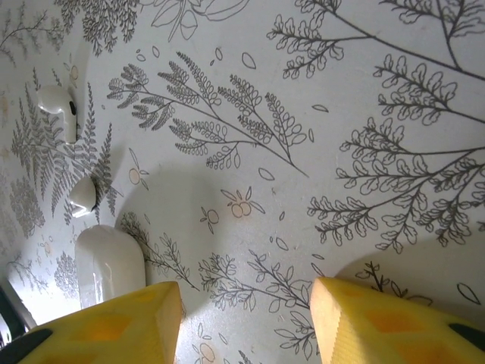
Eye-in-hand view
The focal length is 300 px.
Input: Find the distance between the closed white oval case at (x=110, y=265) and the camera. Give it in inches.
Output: 5.3 inches
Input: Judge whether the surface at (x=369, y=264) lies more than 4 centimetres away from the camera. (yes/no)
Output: yes
